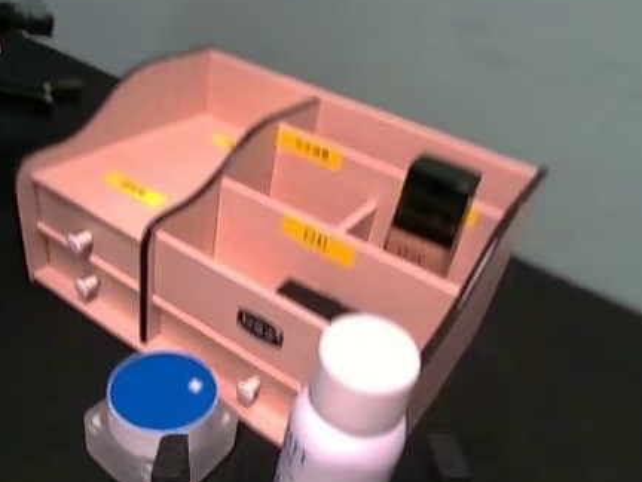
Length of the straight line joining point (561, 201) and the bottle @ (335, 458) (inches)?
16.1 inches
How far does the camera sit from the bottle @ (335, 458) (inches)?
7.9 inches
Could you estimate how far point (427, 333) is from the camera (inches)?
12.7 inches
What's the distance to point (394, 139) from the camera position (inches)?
16.4 inches
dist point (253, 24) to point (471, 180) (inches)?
15.8 inches
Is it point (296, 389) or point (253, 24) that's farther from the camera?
Point (253, 24)
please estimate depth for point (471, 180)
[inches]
12.8 inches
